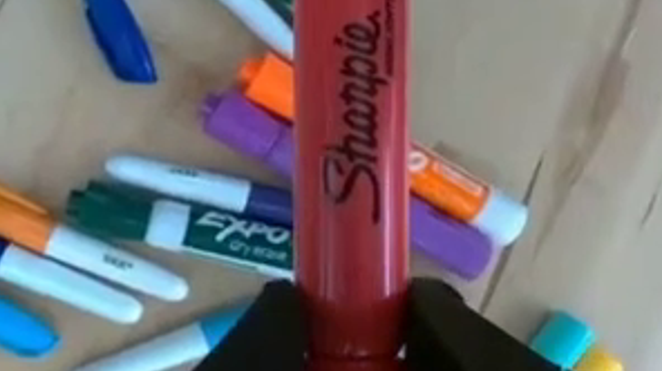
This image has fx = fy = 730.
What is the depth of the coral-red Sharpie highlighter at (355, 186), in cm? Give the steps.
True span ~ 1.6 cm
Edge pixels: (295, 187), (407, 186)
Apparent span = sqrt((407 - 295)**2 + (187 - 186)**2) = 112 px
Depth = focal length * true span / apparent span = 730 * 1.6 / 112 = 10.4 cm
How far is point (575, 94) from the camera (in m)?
0.297
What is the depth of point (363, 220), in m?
0.099
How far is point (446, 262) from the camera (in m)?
0.272
